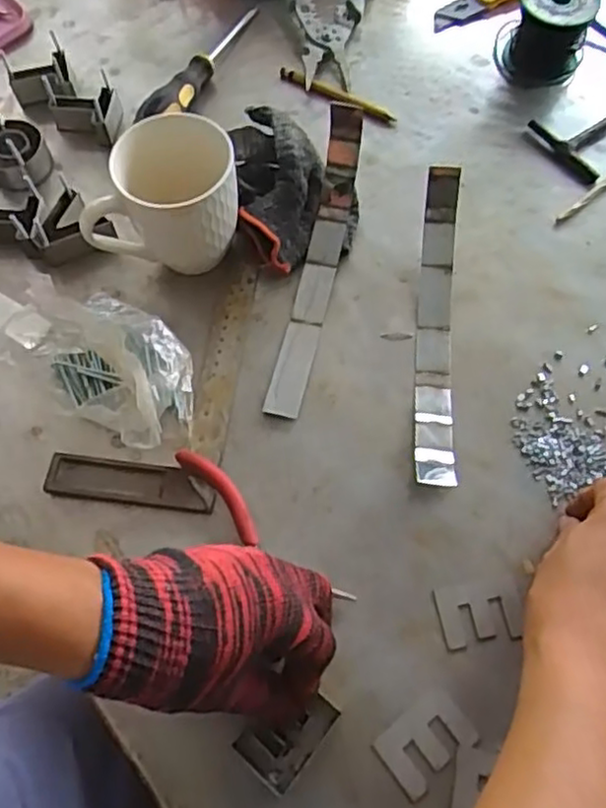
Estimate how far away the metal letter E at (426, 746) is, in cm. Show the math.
Opposite edges: (392, 777), (461, 711)
Real size ≈ 5.6 cm
Size in the image = √((461 − 392)² + (777 − 711)²) = 95 px
Focal length ≈ 690 px
Distance from the camera = focal length × real size ÷ size in the image = 690 × 5.6 ÷ 95 = 40.7 cm
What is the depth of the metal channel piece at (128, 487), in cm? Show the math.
Opposite edges: (46, 473), (214, 494)
Real size ≈ 11.5 cm
Size in the image = √((214 − 46)² + (494 − 473)²) = 169 px
Distance from the camera = focal length × real size ÷ size in the image = 690 × 11.5 ÷ 169 = 47.0 cm
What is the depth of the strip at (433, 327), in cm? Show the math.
Opposite edges: (437, 166), (436, 488)
Real size ≈ 23.7 cm
Size in the image = √((437 − 436)² + (488 − 166)²) = 322 px
Distance from the camera = focal length × real size ÷ size in the image = 690 × 23.7 ÷ 322 = 50.8 cm
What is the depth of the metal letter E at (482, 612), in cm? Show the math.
Opposite edges: (439, 621), (522, 606)
Real size ≈ 5.4 cm
Size in the image = √((522 − 439)² + (621 − 606)²) = 84 px
Distance from the camera = focal length × real size ÷ size in the image = 690 × 5.4 ÷ 84 = 44.4 cm
